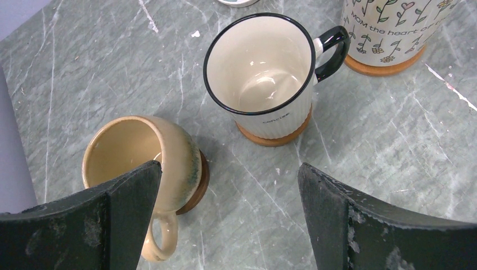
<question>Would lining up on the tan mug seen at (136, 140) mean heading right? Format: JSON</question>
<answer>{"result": false}</answer>
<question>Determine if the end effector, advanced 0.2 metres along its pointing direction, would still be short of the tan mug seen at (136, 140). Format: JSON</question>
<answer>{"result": false}</answer>
